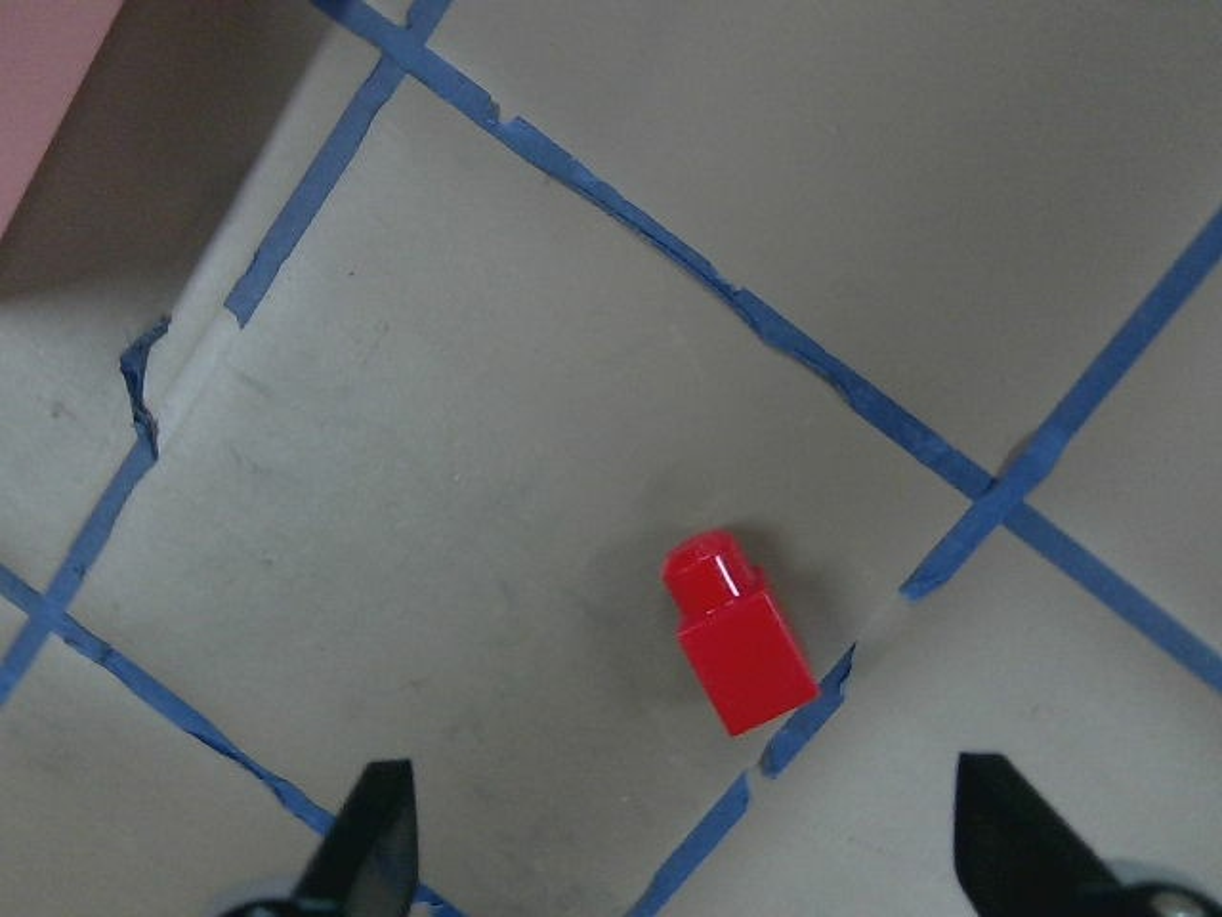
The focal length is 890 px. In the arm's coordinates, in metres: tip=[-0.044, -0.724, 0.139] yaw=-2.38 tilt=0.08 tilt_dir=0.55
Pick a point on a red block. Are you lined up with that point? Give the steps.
Red block: pixel (736, 639)
Spot straight below the gripper: (685, 623)
Error right in the image ≈ 0.015 m
Error up in the image ≈ -0.005 m
Image right, in the arm's axes = (cos(yaw), sin(yaw)) = (cos(-2.38), sin(-2.38)) = (-0.724, -0.690)
Image up, in the arm's axes = (-sin(yaw), cos(yaw)) = (0.690, -0.724)
Move = error right · image right + error up · image up = 0.015 · (-0.724, -0.690) + (-0.005) · (0.690, -0.724) = (-0.014, -0.007) m
Target = tip + move = (-0.044, -0.724) + (-0.014, -0.007) = (-0.058, -0.731) m
Distance to move = √((-0.014)² + (-0.007)²) = 0.016 m
Lined up (within 0.02 m)? 0.016 < 0.02, so yes
